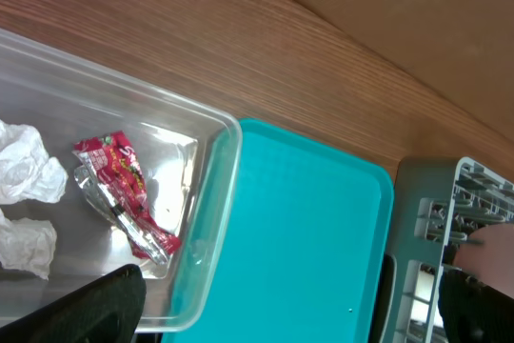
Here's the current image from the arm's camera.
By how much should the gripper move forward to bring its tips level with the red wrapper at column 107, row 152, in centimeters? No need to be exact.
19
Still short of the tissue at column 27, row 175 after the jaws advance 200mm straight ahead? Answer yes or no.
no
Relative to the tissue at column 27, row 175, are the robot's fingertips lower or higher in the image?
lower
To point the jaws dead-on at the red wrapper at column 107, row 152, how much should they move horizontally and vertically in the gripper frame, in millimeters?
left: 173 and down: 38
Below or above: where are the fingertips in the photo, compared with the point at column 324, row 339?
above
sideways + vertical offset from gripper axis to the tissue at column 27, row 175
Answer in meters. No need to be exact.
left: 0.23 and down: 0.05
